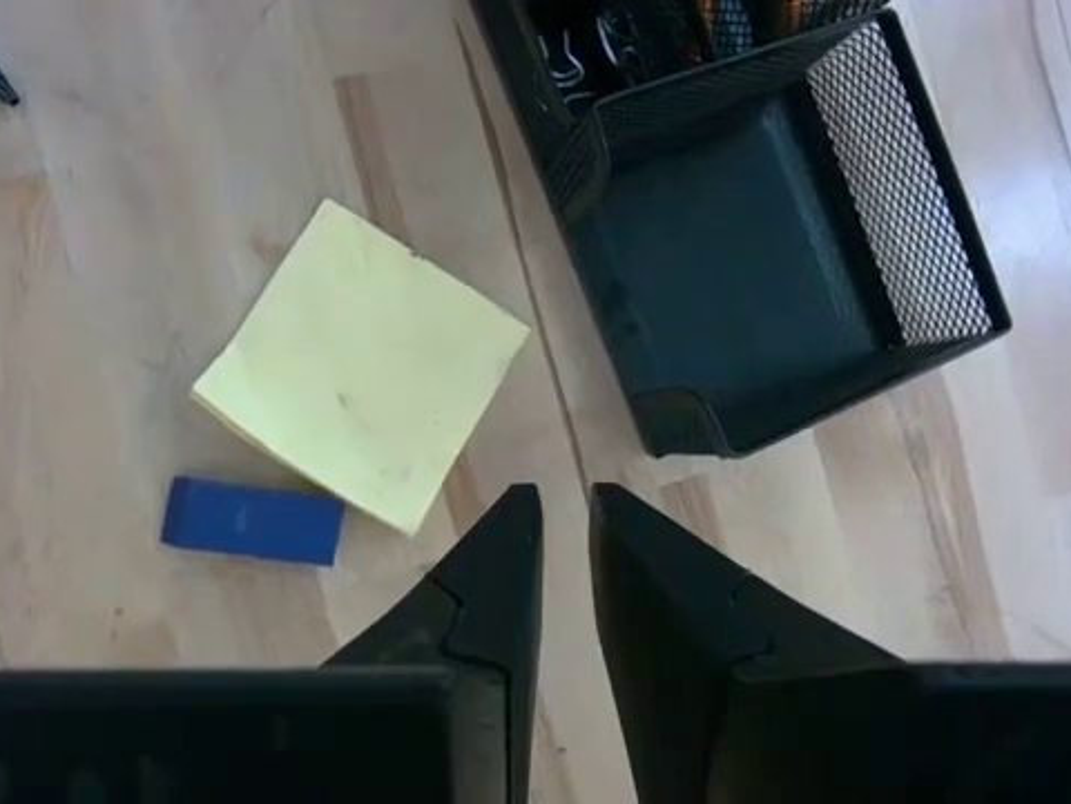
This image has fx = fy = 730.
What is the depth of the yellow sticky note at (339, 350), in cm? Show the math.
Actual span ~ 7.6 cm
Edge pixels: (259, 300), (470, 434)
Span in the image = sqrt((470 - 259)**2 + (434 - 300)**2) = 250 px
Depth = focal length * actual span / span in the image = 730 * 7.6 / 250 = 22.2 cm
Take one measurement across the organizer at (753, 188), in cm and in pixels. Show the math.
Actual span ~ 11.3 cm
Edge pixels: (570, 242), (931, 105)
Span in the image = sqrt((931 - 570)**2 + (242 - 105)**2) = 386 px
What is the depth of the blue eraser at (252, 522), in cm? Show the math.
Actual span ~ 4.8 cm
Edge pixels: (167, 510), (337, 534)
Span in the image = sqrt((337 - 167)**2 + (534 - 510)**2) = 172 px
Depth = focal length * actual span / span in the image = 730 * 4.8 / 172 = 20.4 cm
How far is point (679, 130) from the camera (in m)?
0.24
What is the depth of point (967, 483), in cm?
26.9
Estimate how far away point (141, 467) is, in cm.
21.1
